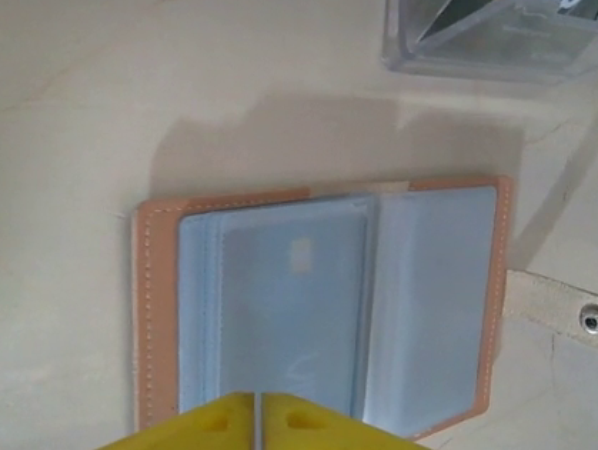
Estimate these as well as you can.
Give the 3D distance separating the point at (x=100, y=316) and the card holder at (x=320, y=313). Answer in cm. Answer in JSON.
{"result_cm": 6.7}
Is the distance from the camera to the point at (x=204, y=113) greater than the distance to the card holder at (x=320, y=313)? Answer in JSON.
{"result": false}
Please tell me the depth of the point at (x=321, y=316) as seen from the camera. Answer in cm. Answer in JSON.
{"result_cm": 17.8}
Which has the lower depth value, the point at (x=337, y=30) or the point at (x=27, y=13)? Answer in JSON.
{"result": "point at (x=27, y=13)"}
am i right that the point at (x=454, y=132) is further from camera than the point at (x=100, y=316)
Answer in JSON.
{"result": true}
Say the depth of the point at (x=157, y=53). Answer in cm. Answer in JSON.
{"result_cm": 14.1}
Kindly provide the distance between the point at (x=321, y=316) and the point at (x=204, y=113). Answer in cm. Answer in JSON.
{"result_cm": 7.2}
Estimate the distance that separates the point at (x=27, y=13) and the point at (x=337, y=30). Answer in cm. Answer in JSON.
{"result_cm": 9.1}
